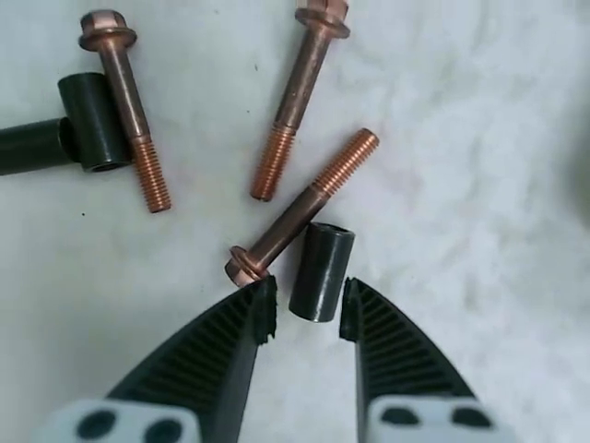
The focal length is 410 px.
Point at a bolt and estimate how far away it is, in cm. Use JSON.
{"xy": [246, 267], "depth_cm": 15.6}
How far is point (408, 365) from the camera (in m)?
0.091
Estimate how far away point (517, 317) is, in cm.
16.2
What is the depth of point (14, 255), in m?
0.177
